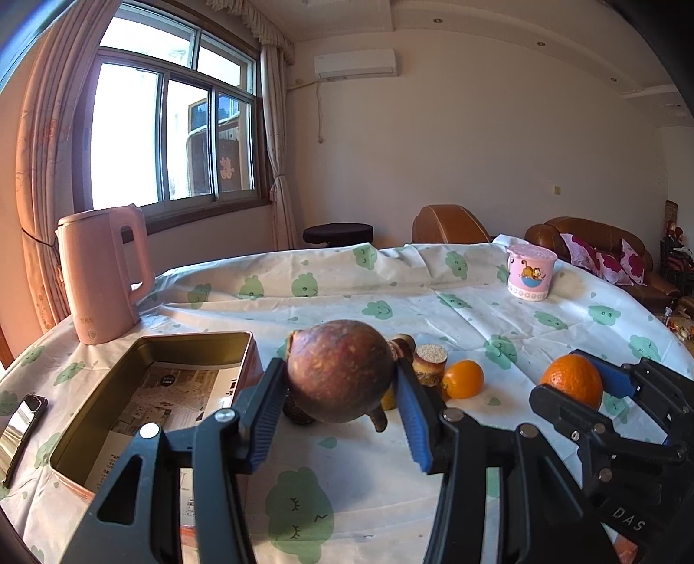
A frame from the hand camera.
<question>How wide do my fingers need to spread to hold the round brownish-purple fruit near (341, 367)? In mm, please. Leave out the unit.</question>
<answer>44</answer>
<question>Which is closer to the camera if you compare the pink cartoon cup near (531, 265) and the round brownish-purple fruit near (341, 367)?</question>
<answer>round brownish-purple fruit</answer>
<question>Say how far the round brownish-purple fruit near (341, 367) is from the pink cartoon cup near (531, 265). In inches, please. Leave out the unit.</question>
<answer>17</answer>
